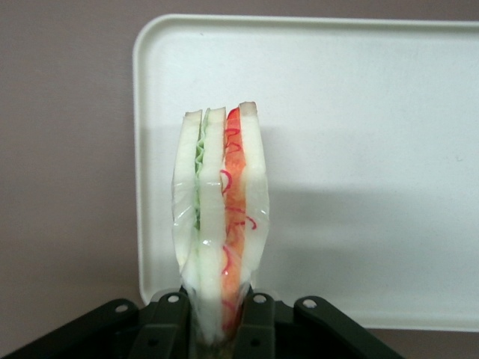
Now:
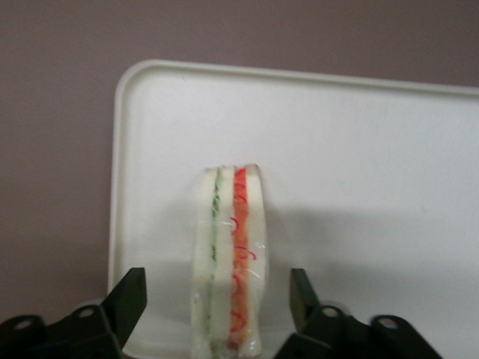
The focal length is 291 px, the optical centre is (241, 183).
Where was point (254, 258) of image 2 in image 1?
moved
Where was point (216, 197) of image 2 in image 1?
moved
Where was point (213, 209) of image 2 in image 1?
moved
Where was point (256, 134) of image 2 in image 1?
[279, 88]
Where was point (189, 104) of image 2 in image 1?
[209, 59]
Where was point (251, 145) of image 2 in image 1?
[275, 99]
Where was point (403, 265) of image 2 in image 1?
[435, 217]
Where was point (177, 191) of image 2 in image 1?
hidden
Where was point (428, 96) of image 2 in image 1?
[465, 34]
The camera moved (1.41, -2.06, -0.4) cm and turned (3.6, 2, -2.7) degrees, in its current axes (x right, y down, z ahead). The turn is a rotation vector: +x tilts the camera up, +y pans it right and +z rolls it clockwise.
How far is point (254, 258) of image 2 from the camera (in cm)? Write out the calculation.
In image 1: it moved, so can't triangulate
Depth ≈ 18.9 cm
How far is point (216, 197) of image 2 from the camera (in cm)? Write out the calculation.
In image 1: it moved, so can't triangulate
Depth ≈ 22.2 cm
